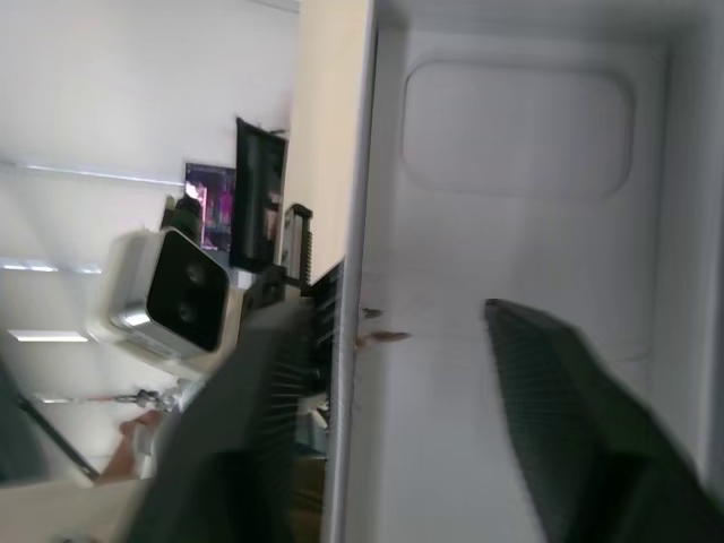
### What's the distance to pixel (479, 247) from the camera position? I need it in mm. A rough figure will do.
123

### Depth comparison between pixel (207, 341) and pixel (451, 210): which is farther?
pixel (207, 341)

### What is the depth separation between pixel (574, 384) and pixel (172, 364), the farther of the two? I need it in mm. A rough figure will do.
113

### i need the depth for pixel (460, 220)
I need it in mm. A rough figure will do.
123

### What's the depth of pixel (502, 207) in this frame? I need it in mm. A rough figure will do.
122

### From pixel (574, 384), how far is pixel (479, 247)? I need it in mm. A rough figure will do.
61

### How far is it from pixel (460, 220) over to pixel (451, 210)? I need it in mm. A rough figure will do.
4

